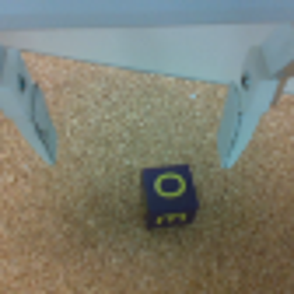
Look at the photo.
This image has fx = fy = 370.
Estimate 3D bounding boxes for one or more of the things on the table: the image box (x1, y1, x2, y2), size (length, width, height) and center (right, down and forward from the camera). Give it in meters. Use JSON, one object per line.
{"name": "dark purple letter cube", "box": [144, 164, 200, 228], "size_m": [0.037, 0.036, 0.034], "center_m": [0.015, 0.038, 0.273]}

